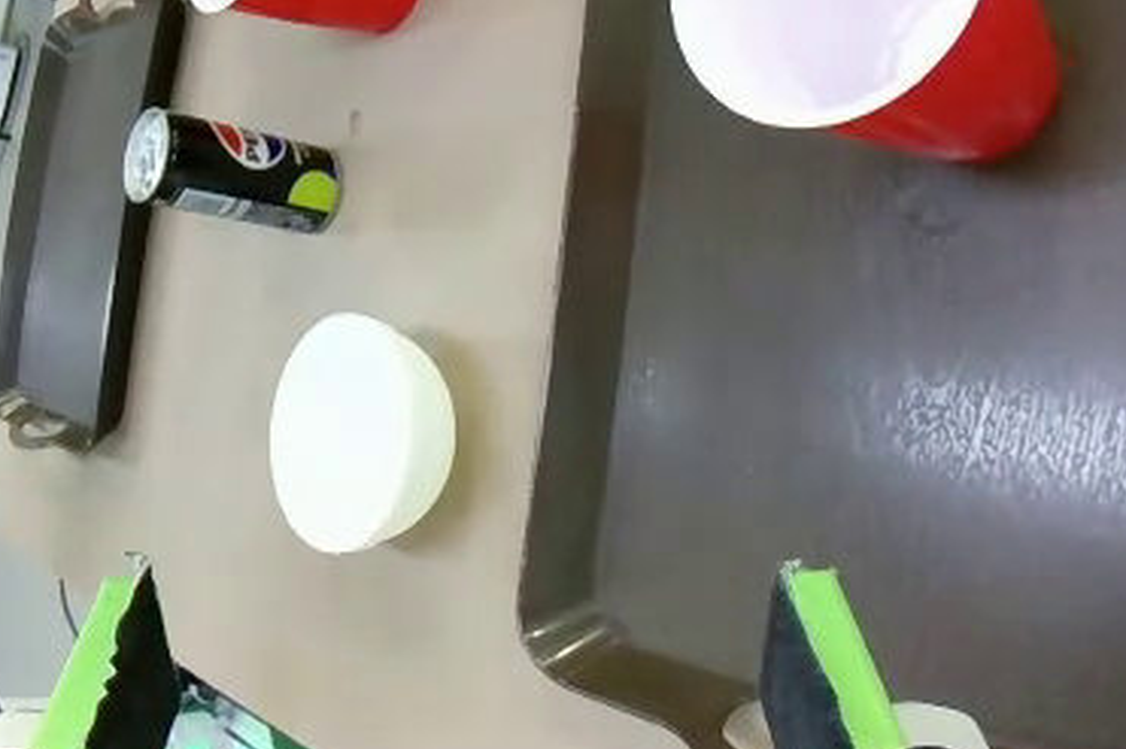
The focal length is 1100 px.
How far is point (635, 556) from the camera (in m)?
0.427
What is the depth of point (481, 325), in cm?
51.9
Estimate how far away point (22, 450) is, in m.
0.984
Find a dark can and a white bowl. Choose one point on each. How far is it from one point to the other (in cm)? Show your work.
Dark can: pixel (204, 168), depth ≈ 56.9 cm
White bowl: pixel (359, 419), depth ≈ 51.4 cm
Gap in the image plane ≈ 15.2 cm
Depth gap = 56.9 - 51.4 = 5.5 cm
Straight-line distance = sqrt(gap in the image plane^2 + depth gap^2) = sqrt(15.2^2 + 5.5^2) = 16.2 cm
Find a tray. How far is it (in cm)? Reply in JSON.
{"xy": [1000, 389], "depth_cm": 32.3}
